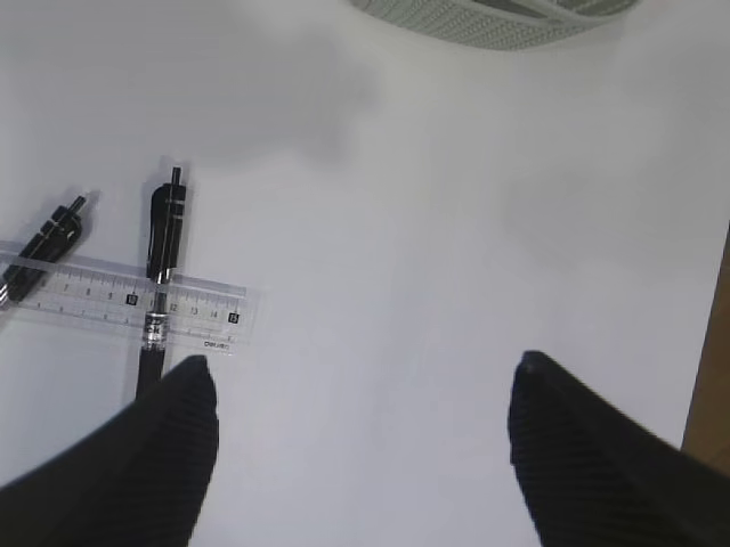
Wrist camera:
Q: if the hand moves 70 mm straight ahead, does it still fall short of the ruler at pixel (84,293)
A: yes
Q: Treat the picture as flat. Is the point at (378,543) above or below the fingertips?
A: below
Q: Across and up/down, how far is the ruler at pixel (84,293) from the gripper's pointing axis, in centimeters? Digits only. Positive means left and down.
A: [13.4, 6.0]
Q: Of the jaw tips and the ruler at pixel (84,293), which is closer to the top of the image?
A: the ruler at pixel (84,293)
